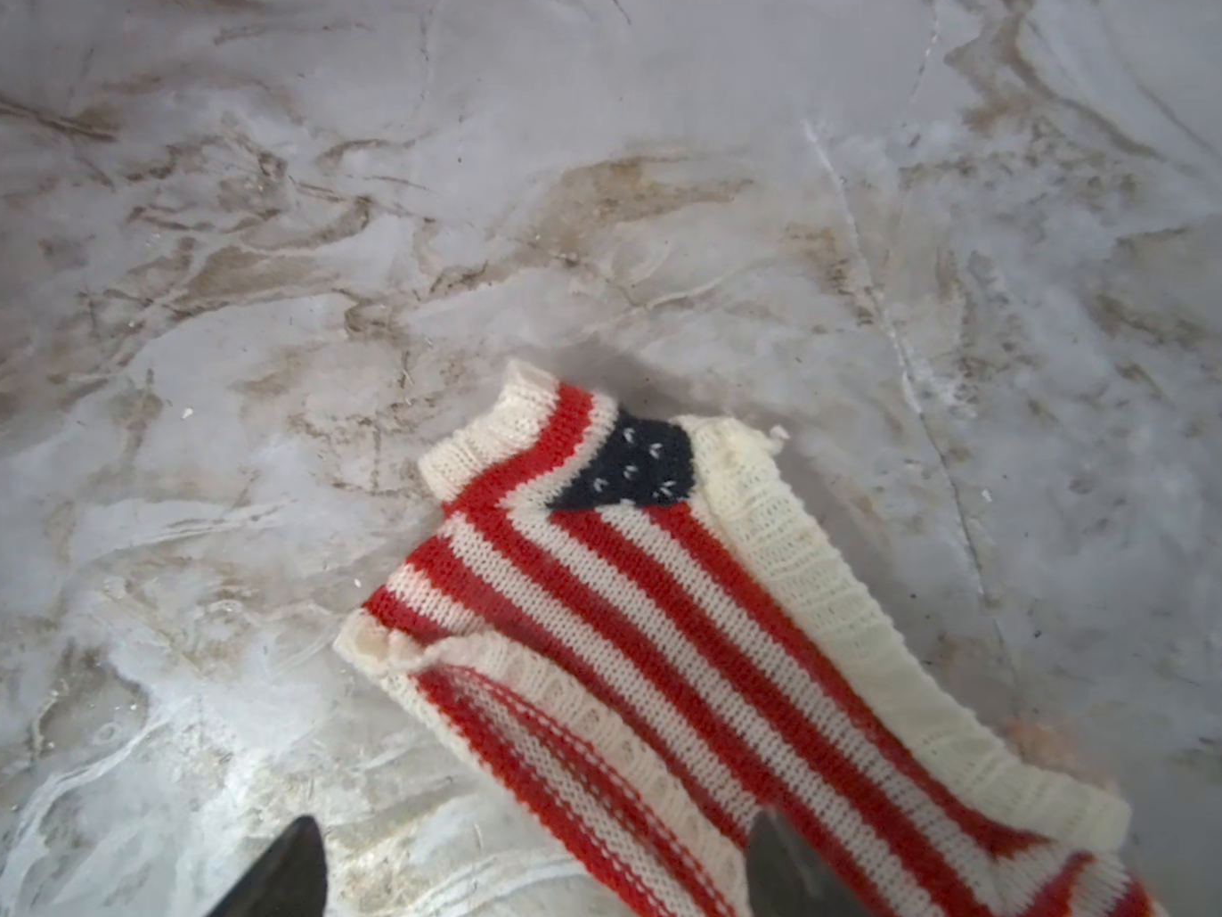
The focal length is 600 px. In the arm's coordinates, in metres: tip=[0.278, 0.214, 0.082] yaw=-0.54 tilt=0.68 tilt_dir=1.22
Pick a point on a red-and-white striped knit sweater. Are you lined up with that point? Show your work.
Red-and-white striped knit sweater: at (713, 642)
Spot straight below the gripper: (567, 765)
Offset right in the image ≈ 0.038 m
Offset up in the image ≈ 0.028 m
Image right, in the arm's axes = (cos(yaw), sin(yaw)) = (cos(-0.54), sin(-0.54)) = (0.858, -0.514)
Image up, in the arm's axes = (-sin(yaw), cos(yaw)) = (0.514, 0.858)
Move = offset right * image right + offset up * image up = 0.038 * (0.858, -0.514) + 0.028 * (0.514, 0.858) = (0.047, 0.004) m
New position = tip + move = (0.278, 0.214) + (0.047, 0.004) = (0.325, 0.218) m
Distance to move = sqrt(0.047^2 + 0.004^2) = 0.047 m
Lined up (within 0.02 m)? 0.047 >= 0.02, so no
